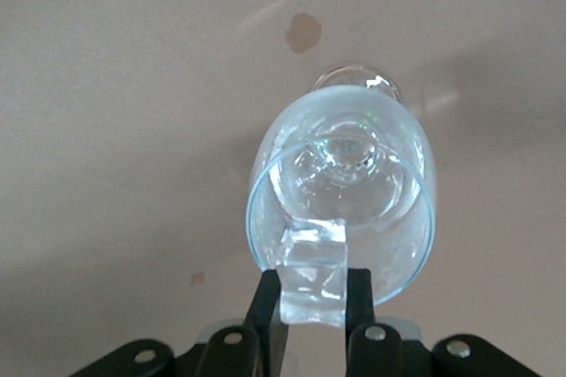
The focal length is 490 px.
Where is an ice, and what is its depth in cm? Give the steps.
Location: (312, 267)
Edges: (278, 272), (345, 272)
Size in the image = 345 - 278 = 67 px
Actual size ≈ 2.1 cm
Depth = focal length · actual size / size in the image = 490 · 2.1 / 67 = 15.4 cm
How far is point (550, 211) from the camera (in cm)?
36.2
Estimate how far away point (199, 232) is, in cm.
37.5
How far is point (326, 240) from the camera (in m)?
0.162
